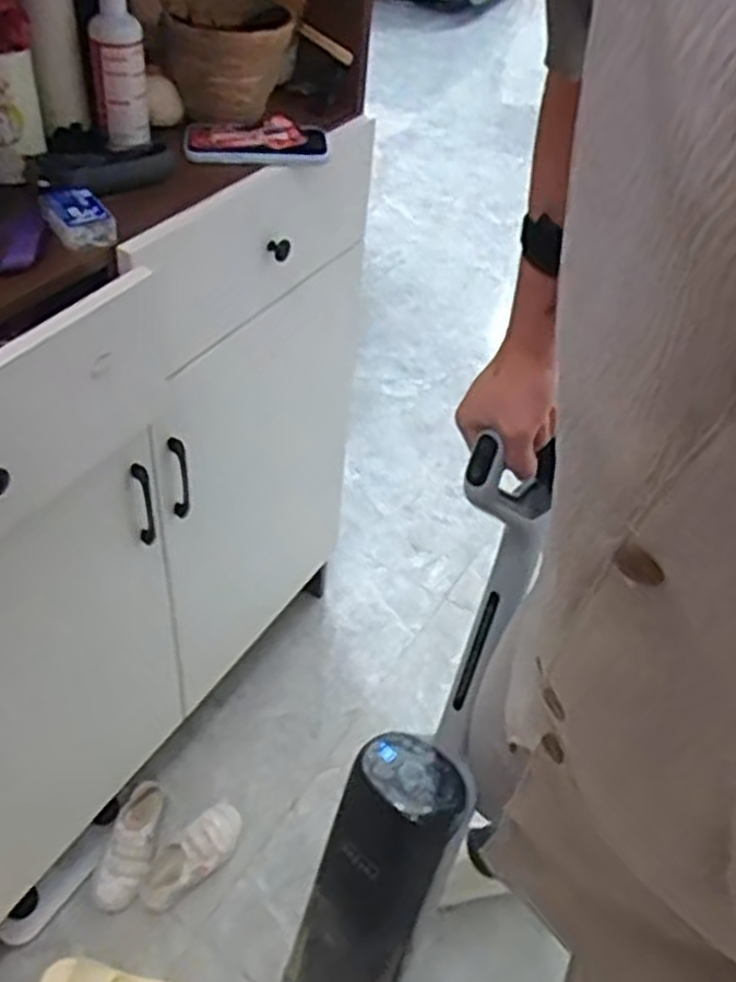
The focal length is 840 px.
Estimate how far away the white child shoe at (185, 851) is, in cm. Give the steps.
Opposite edges: (141, 900), (240, 814)
True size across the view ≈ 20.7 cm
Size in the image = sqrt((240 - 141)^2 + (900 - 814)^2) = 131 px
Distance = focal length * true size / size in the image = 840 * 20.7 / 131 = 132.7 cm
